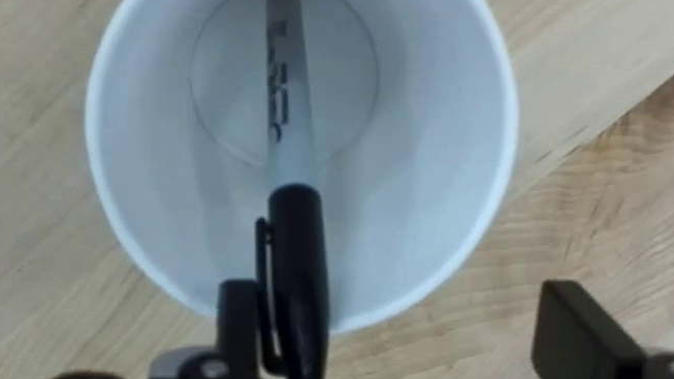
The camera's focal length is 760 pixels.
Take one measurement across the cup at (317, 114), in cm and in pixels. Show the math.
Actual span ≈ 8.5 cm
Edge pixels: (88, 87), (516, 138)
Apparent span = √((516 − 88)² + (138 − 87)²) = 431 px
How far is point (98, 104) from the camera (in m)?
0.149
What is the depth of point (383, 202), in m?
0.198
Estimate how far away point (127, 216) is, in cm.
15.9
